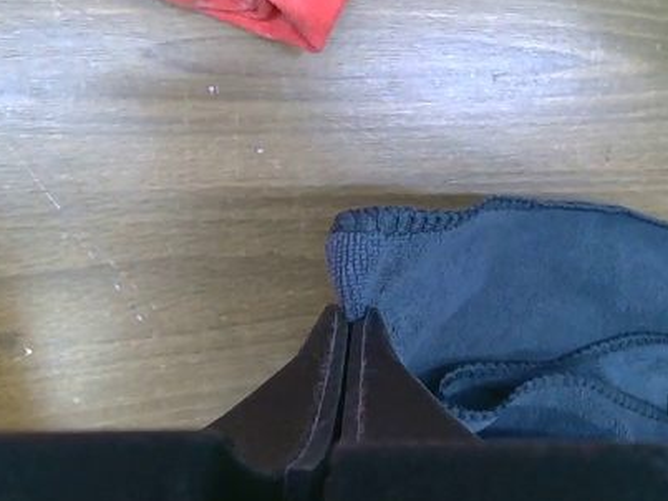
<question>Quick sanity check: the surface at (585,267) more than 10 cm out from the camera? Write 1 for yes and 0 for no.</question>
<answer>1</answer>
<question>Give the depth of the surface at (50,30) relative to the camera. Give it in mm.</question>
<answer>Approximately 201 mm.</answer>
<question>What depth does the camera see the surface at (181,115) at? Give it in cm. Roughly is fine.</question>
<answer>Approximately 21 cm.</answer>
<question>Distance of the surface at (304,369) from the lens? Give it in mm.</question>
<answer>Approximately 105 mm.</answer>
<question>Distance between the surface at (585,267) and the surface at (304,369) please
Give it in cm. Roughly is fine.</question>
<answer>Approximately 18 cm.</answer>
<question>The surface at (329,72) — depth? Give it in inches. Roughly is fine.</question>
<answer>Approximately 9 in.</answer>
